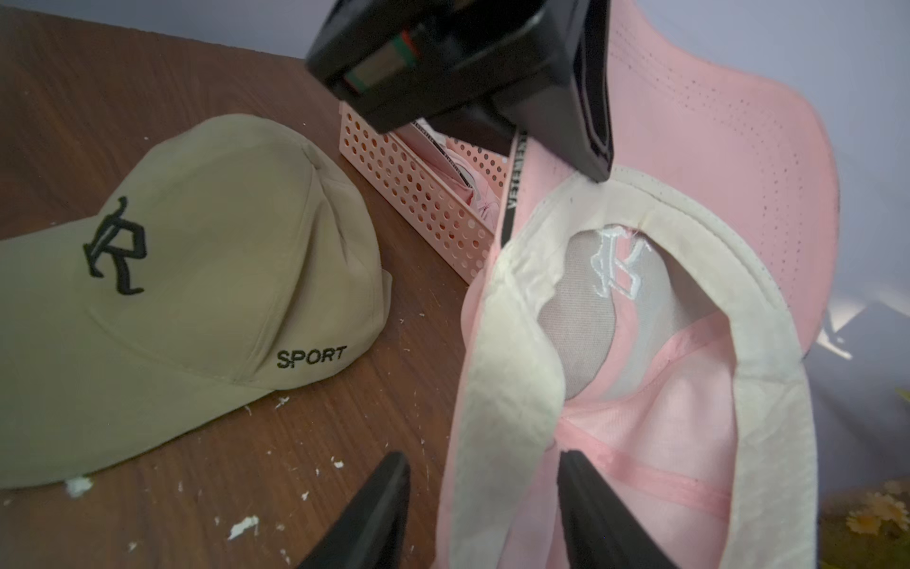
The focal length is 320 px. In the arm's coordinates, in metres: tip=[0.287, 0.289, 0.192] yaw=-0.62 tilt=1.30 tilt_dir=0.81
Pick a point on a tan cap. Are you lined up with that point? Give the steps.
Tan cap: at (206, 297)
Spot straight below the gripper: (348, 556)
Offset right in the image ≈ -0.131 m
Offset up in the image ≈ 0.104 m
Image right, in the arm's axes = (cos(yaw), sin(yaw)) = (cos(-0.62), sin(-0.62)) = (0.814, -0.581)
Image up, in the arm's axes = (-sin(yaw), cos(yaw)) = (0.581, 0.814)
Move = offset right · image right + offset up · image up = -0.131 · (0.814, -0.581) + 0.104 · (0.581, 0.814) = (-0.046, 0.161) m
Goal = tip + move = (0.287, 0.289) + (-0.046, 0.161) = (0.241, 0.450) m
Length of the move = √((-0.046)² + 0.161²) = 0.167 m
Lined up (within 0.02 m)? 0.167 ≥ 0.02, so no
